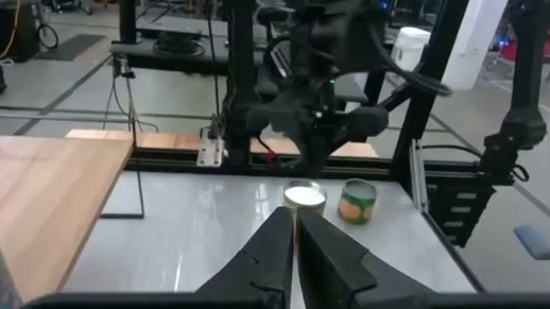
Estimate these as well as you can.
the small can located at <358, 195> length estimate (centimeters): 8.2
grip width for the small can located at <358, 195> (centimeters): 5.9
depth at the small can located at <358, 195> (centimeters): 60.5
